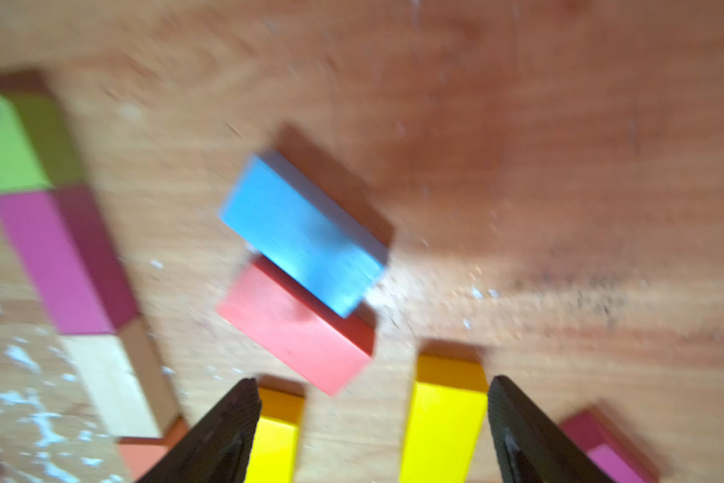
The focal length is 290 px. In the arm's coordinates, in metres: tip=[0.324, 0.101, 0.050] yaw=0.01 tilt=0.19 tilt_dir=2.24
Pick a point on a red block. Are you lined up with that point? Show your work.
Red block: at (324, 345)
Going straight down, the gripper lands at: (386, 325)
Offset right in the picture ≈ -0.023 m
Offset up in the picture ≈ 0.000 m
Picture right, in the arm's axes = (cos(yaw), sin(yaw)) = (cos(0.01), sin(0.01)) = (1.000, 0.010)
Picture up, in the arm's axes = (-sin(yaw), cos(yaw)) = (-0.010, 1.000)
Move = offset right · picture right + offset up · picture up = -0.023 · (1.000, 0.010) + 0.000 · (-0.010, 1.000) = (-0.023, 0.000) m
New position = tip + move = (0.324, 0.101) + (-0.023, 0.000) = (0.301, 0.101) m
Length of the move = √((-0.023)² + 0.000²) = 0.023 m
Lined up (within 0.02 m)? 0.023 ≥ 0.02, so no
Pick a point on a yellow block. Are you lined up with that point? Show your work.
Yellow block: at (448, 409)
Going straight down, the gripper lands at: (386, 325)
Offset right in the picture ≈ 0.029 m
Offset up in the picture ≈ -0.027 m
Picture right, in the arm's axes = (cos(yaw), sin(yaw)) = (cos(0.01), sin(0.01)) = (1.000, 0.010)
Picture up, in the arm's axes = (-sin(yaw), cos(yaw)) = (-0.010, 1.000)
Move = offset right · picture right + offset up · picture up = 0.029 · (1.000, 0.010) + (-0.027) · (-0.010, 1.000) = (0.029, -0.027) m
New position = tip + move = (0.324, 0.101) + (0.029, -0.027) = (0.353, 0.074) m
Length of the move = √(0.029² + (-0.027)²) = 0.040 m
Lined up (within 0.02 m)? 0.040 ≥ 0.02, so no
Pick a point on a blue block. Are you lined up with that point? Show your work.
Blue block: at (278, 210)
Going straight down, the gripper lands at: (386, 325)
Offset right in the picture ≈ -0.036 m
Offset up in the picture ≈ 0.052 m
Picture right, in the arm's axes = (cos(yaw), sin(yaw)) = (cos(0.01), sin(0.01)) = (1.000, 0.010)
Picture up, in the arm's axes = (-sin(yaw), cos(yaw)) = (-0.010, 1.000)
Move = offset right · picture right + offset up · picture up = -0.036 · (1.000, 0.010) + 0.052 · (-0.010, 1.000) = (-0.037, 0.052) m
New position = tip + move = (0.324, 0.101) + (-0.037, 0.052) = (0.287, 0.153) m
Length of the move = √((-0.037)² + 0.052²) = 0.064 m
Lined up (within 0.02 m)? 0.064 ≥ 0.02, so no
